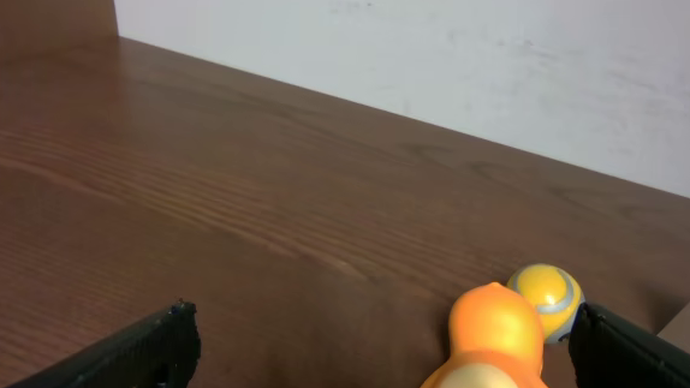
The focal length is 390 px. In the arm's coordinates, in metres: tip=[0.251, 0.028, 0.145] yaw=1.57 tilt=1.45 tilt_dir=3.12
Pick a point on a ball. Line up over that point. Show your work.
Ball: pixel (542, 282)
Where the gripper would land: below the image
Error right in the image ≈ 0.146 m
Error up in the image ≈ 0.137 m
Image right, in the arm's axes = (cos(yaw), sin(yaw)) = (cos(1.57), sin(1.57)) = (0.001, 1.000)
Image up, in the arm's axes = (-sin(yaw), cos(yaw)) = (-1.000, 0.001)
Move = error right × image right + error up × image up = 0.146 × (0.001, 1.000) + 0.137 × (-1.000, 0.001) = (-0.137, 0.146) m
New position = tip + move = (0.251, 0.028) + (-0.137, 0.146) = (0.114, 0.174) m
Distance to move = √((-0.137)² + 0.146²) = 0.200 m
Already lined up (within 0.02 m)? 0.200 ≥ 0.02, so no
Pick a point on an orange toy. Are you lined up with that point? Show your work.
Orange toy: pixel (489, 371)
Where the gripper would land: below the image
Error right in the image ≈ 0.081 m
Error up in the image ≈ 0.055 m
Image right, in the arm's axes = (cos(yaw), sin(yaw)) = (cos(1.57), sin(1.57)) = (0.001, 1.000)
Image up, in the arm's axes = (-sin(yaw), cos(yaw)) = (-1.000, 0.001)
Move = error right × image right + error up × image up = 0.081 × (0.001, 1.000) + 0.055 × (-1.000, 0.001) = (-0.055, 0.081) m
New position = tip + move = (0.251, 0.028) + (-0.055, 0.081) = (0.196, 0.109) m
Distance to move = √((-0.055)² + 0.081²) = 0.098 m
Lined up (within 0.02 m)? 0.098 ≥ 0.02, so no
